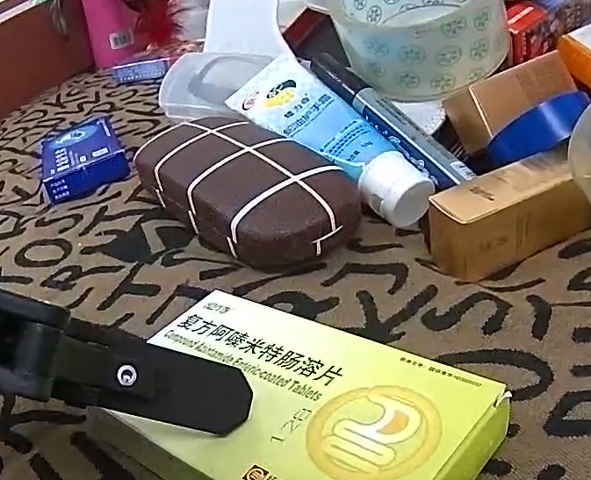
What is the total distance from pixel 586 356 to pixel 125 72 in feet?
1.84

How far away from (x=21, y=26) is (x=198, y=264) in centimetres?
53.8

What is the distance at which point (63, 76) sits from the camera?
2.424 feet

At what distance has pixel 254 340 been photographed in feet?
0.67

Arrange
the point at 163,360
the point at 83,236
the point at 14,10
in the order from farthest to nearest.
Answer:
the point at 14,10
the point at 83,236
the point at 163,360

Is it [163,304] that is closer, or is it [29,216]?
[163,304]

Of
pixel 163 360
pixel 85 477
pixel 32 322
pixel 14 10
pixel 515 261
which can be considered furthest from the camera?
pixel 14 10

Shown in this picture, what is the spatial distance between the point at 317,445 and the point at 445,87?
0.707ft

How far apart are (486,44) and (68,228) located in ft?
0.82

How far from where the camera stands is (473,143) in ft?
1.02

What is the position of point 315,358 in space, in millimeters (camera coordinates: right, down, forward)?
(6, 34, 189)

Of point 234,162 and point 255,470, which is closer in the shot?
point 255,470

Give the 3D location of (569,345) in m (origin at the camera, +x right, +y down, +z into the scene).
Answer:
(0.091, 0.033, 0.204)

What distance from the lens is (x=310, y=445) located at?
0.534 ft

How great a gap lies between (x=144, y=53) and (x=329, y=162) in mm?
445

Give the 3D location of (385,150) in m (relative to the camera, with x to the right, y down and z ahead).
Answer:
(0.041, -0.042, 0.304)

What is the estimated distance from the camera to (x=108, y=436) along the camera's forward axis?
208 mm

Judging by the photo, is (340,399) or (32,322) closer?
(32,322)

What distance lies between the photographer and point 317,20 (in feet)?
1.43

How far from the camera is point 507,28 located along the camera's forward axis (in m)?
0.31

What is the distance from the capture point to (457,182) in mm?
286

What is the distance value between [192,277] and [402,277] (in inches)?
3.65

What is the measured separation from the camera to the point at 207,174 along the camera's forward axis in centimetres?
30.8
